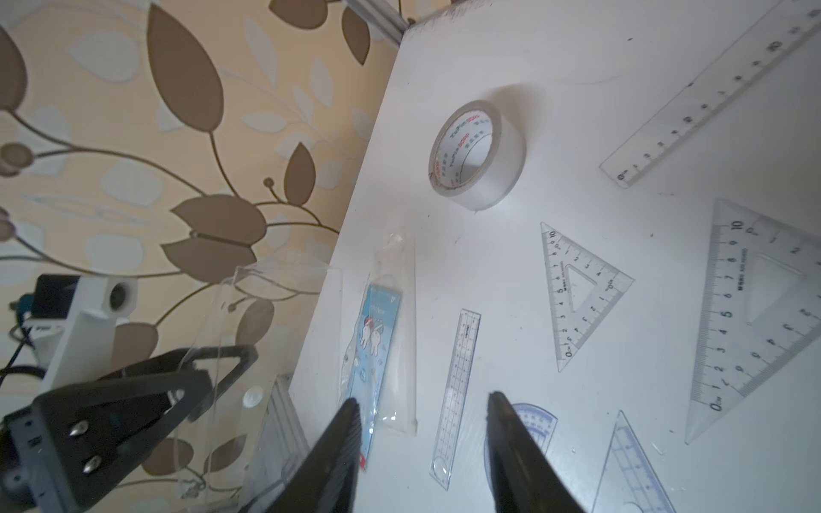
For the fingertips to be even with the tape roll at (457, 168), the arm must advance 291 millimetres.
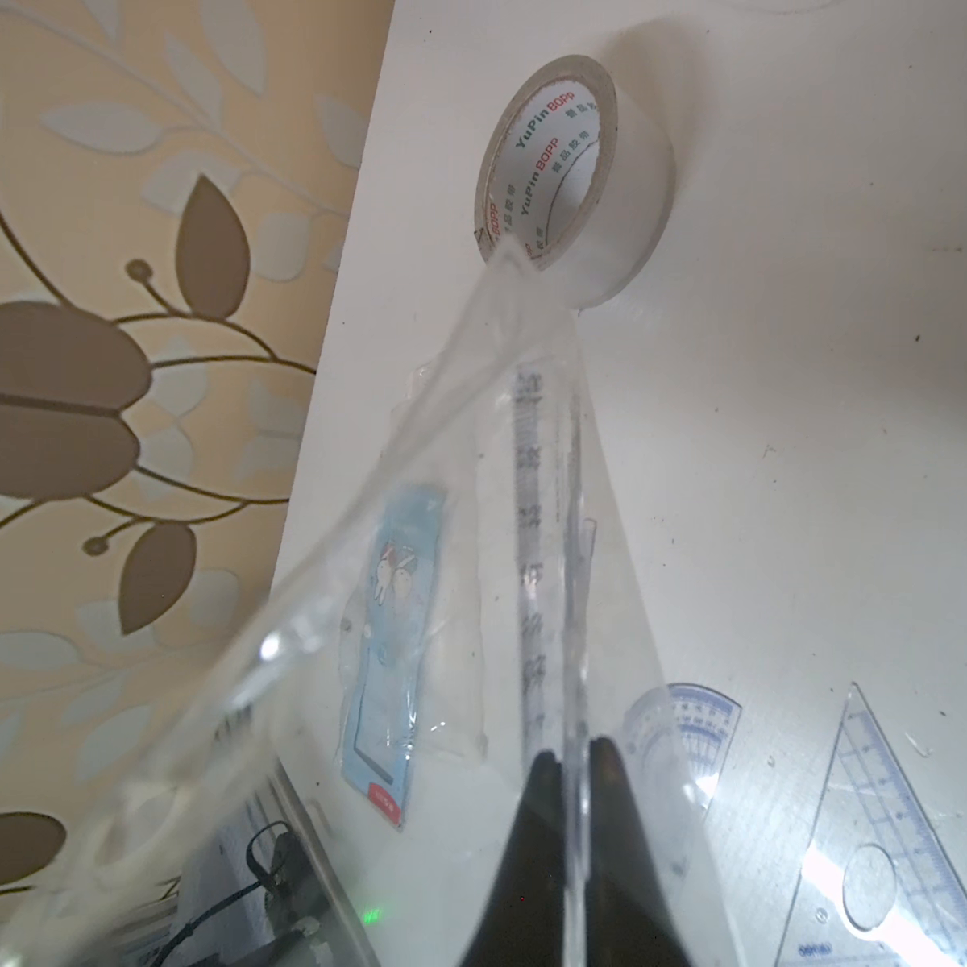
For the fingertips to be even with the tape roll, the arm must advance 275 millimetres.
